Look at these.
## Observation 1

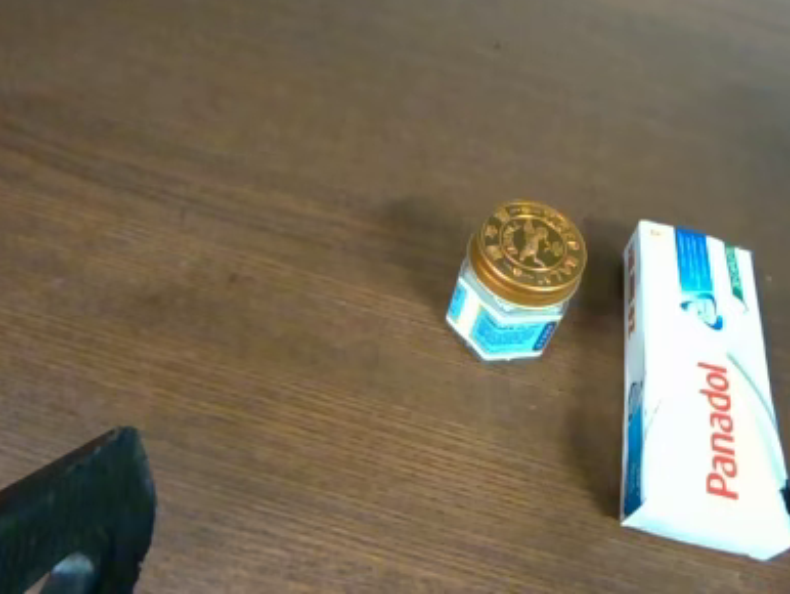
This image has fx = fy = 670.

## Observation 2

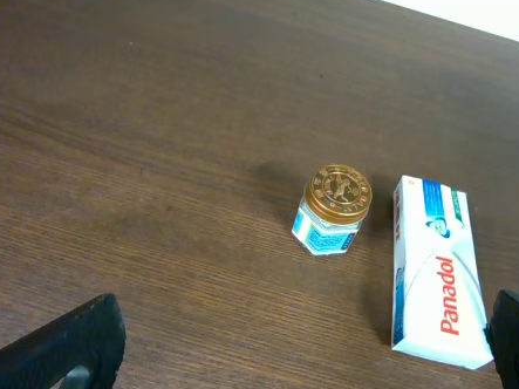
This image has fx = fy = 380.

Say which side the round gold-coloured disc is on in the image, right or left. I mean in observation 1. Right.
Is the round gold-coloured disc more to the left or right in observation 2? Right.
